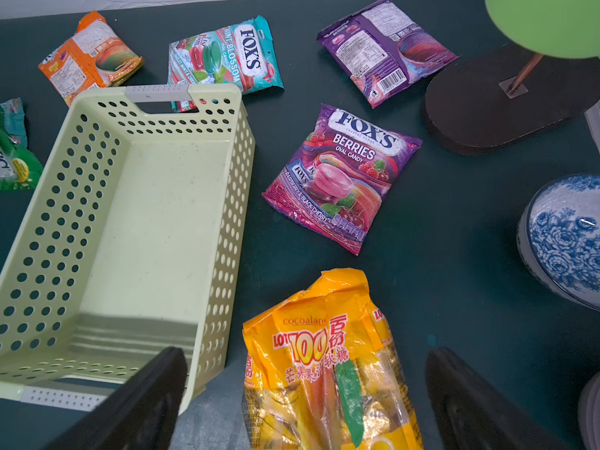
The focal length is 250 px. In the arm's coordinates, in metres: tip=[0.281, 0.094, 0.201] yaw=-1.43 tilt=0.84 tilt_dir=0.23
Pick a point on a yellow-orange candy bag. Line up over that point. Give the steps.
Yellow-orange candy bag: pixel (326, 391)
Going straight down, the gripper lands at: (317, 342)
Gap right in the image ≈ 0.007 m
Gap up in the image ≈ -0.035 m
Image right, in the arm's axes = (cos(yaw), sin(yaw)) = (cos(-1.43), sin(-1.43)) = (0.140, -0.990)
Image up, in the arm's axes = (-sin(yaw), cos(yaw)) = (0.990, 0.140)
Move = gap right * image right + gap up * image up = 0.007 * (0.140, -0.990) + (-0.035) * (0.990, 0.140) = (-0.034, -0.012) m
New position = tip + move = (0.281, 0.094) + (-0.034, -0.012) = (0.247, 0.082) m
Length of the move = sqrt((-0.034)^2 + (-0.012)^2) = 0.036 m
Lined up before moving (within 0.02 m)? 0.036 >= 0.02, so no
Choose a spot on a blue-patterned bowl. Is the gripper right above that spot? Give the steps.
Blue-patterned bowl: pixel (586, 221)
Going straight down, the gripper lands at: (317, 342)
Gap right in the image ≈ 0.276 m
Gap up in the image ≈ 0.108 m
Image right, in the arm's axes = (cos(yaw), sin(yaw)) = (cos(-1.43), sin(-1.43)) = (0.140, -0.990)
Image up, in the arm's axes = (-sin(yaw), cos(yaw)) = (0.990, 0.140)
Move = gap right * image right + gap up * image up = 0.276 * (0.140, -0.990) + 0.108 * (0.990, 0.140) = (0.146, -0.258) m
New position = tip + move = (0.281, 0.094) + (0.146, -0.258) = (0.427, -0.164) m
Length of the move = sqrt(0.146^2 + (-0.258)^2) = 0.296 m
Lined up (within 0.02 m)? 0.296 >= 0.02, so no
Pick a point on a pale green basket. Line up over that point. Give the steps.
Pale green basket: pixel (116, 285)
Going straight down, the gripper lands at: (317, 342)
Gap right in the image ≈ -0.247 m
Gap up in the image ≈ 0.054 m
Image right, in the arm's axes = (cos(yaw), sin(yaw)) = (cos(-1.43), sin(-1.43)) = (0.140, -0.990)
Image up, in the arm's axes = (-sin(yaw), cos(yaw)) = (0.990, 0.140)
Move = gap right * image right + gap up * image up = -0.247 * (0.140, -0.990) + 0.054 * (0.990, 0.140) = (0.019, 0.252) m
New position = tip + move = (0.281, 0.094) + (0.019, 0.252) = (0.300, 0.346) m
Length of the move = sqrt(0.019^2 + 0.252^2) = 0.253 m
Lined up before moving (within 0.02 m)? 0.253 >= 0.02, so no
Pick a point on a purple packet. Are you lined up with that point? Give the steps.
Purple packet: pixel (381, 47)
Going straight down, the gripper lands at: (317, 342)
Gap right in the image ≈ 0.097 m
Gap up in the image ≈ 0.363 m
Image right, in the arm's axes = (cos(yaw), sin(yaw)) = (cos(-1.43), sin(-1.43)) = (0.140, -0.990)
Image up, in the arm's axes = (-sin(yaw), cos(yaw)) = (0.990, 0.140)
Move = gap right * image right + gap up * image up = 0.097 * (0.140, -0.990) + 0.363 * (0.990, 0.140) = (0.373, -0.045) m
New position = tip + move = (0.281, 0.094) + (0.373, -0.045) = (0.654, 0.049) m
Length of the move = sqrt(0.373^2 + (-0.045)^2) = 0.376 m
Lined up (within 0.02 m)? 0.376 >= 0.02, so no
